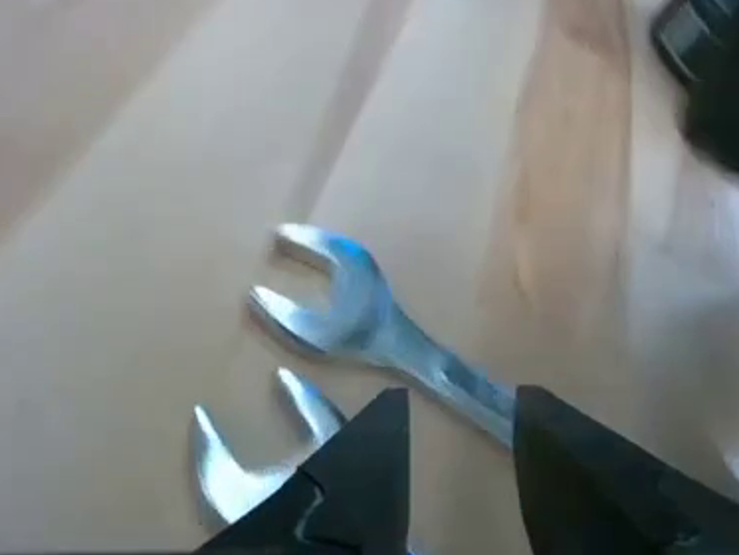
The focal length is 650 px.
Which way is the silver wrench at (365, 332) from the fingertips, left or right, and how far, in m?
left 0.022 meters
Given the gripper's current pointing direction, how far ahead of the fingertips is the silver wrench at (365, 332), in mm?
~23 millimeters
